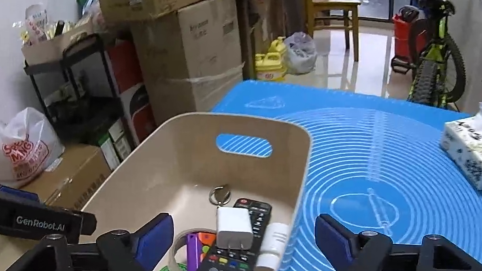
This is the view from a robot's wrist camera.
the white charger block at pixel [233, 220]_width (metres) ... 0.035
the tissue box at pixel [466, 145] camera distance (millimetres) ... 387
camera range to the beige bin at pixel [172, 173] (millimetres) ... 412
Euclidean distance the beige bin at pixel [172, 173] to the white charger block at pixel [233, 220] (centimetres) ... 15.1
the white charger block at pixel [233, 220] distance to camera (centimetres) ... 30.1
